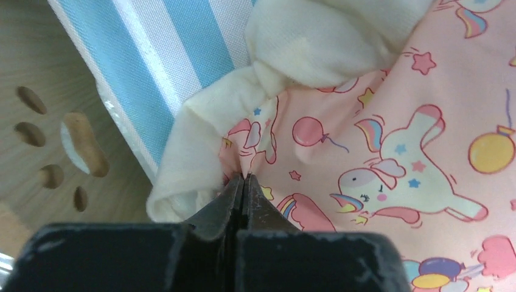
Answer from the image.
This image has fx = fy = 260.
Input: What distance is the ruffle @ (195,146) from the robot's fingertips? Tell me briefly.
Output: approx 1.5in
